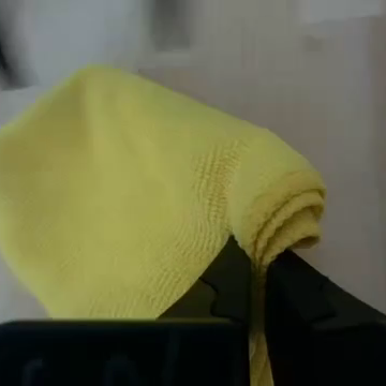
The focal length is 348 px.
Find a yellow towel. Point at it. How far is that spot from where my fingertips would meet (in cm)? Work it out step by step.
Where the fingertips would meet: at (258, 258), depth ≈ 11.0 cm
Yellow towel: at (129, 204), depth ≈ 15.4 cm
Ahead = object depth − fingertip depth = 15.4 − 11.0 = 4.4 cm
Right of the fingertips ≈ -5.3 cm
Down from the fingertips ≈ -1.6 cm
Distance = √(ahead² + right² + down²) = √(4.4² + (-5.3)² + (-1.6)²) = 7.1 cm
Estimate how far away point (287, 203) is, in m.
0.10
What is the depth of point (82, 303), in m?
0.14
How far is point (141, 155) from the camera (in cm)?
15.7
